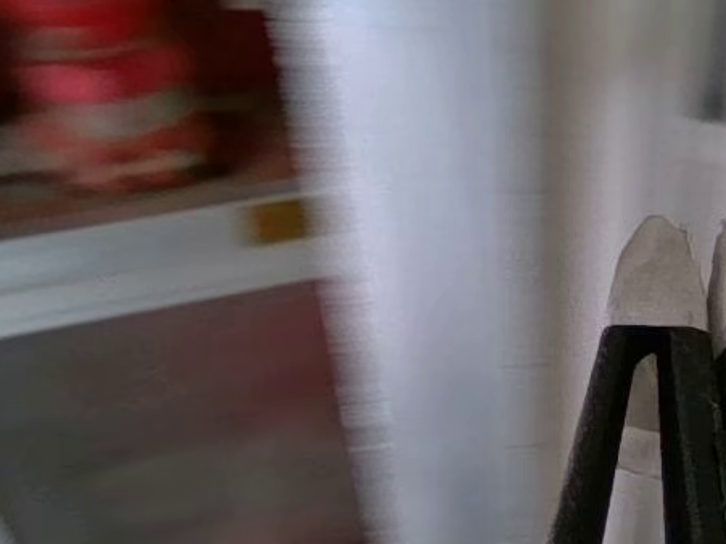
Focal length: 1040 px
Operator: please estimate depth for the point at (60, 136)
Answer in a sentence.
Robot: The point at (60, 136) sits 772 mm from the camera.
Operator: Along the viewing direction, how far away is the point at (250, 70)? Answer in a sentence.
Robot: The camera's distance to the point at (250, 70) comes out to 796 mm.
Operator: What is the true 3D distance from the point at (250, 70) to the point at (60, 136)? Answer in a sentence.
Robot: The straight-line distance between the point at (250, 70) and the point at (60, 136) is 134 mm.
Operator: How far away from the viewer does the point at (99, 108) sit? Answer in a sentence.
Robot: Seen from the camera, the point at (99, 108) lies at a depth of 770 mm.
